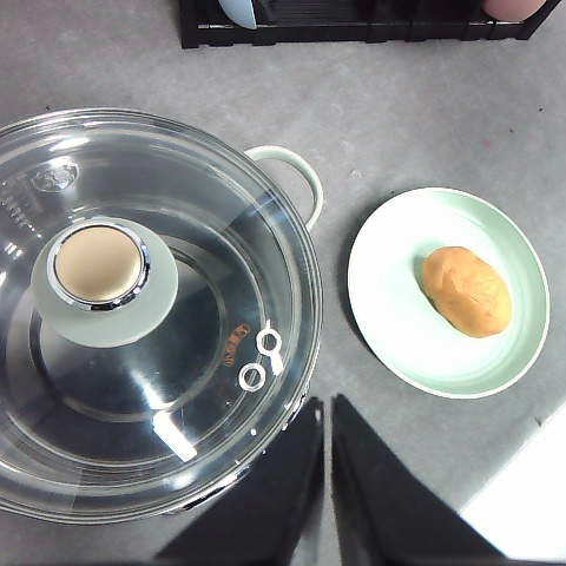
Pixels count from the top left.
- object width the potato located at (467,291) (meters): 0.06
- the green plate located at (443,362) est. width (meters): 0.20
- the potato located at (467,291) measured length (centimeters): 9
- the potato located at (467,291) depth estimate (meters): 0.47
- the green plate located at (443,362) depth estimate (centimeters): 50
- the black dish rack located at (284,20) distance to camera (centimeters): 54
